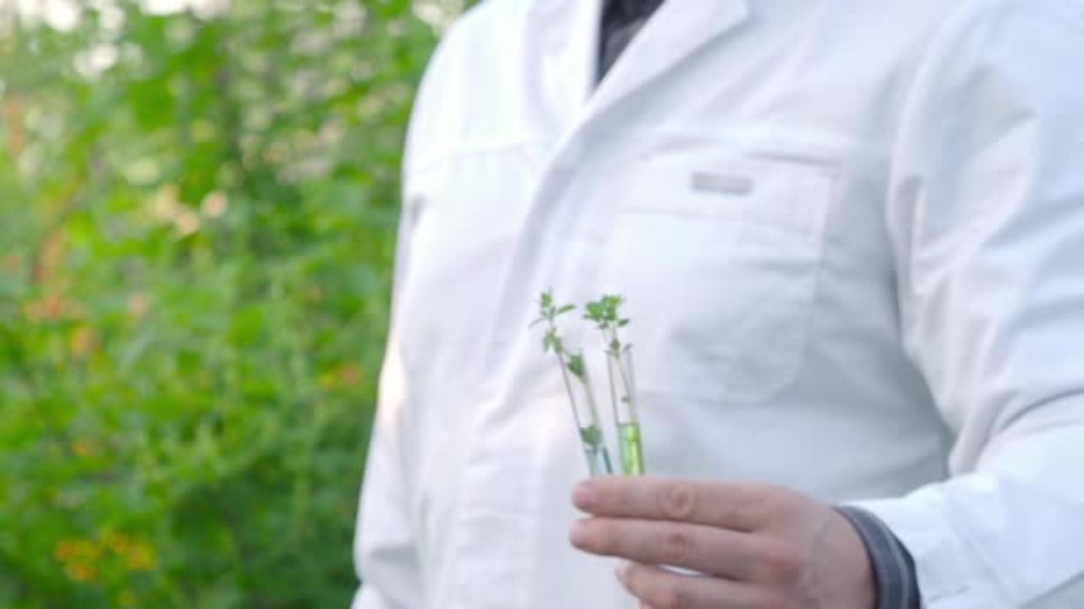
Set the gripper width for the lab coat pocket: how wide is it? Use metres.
0.12m

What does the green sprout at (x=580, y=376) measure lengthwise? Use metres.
0.09m

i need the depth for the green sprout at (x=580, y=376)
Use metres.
1.27m

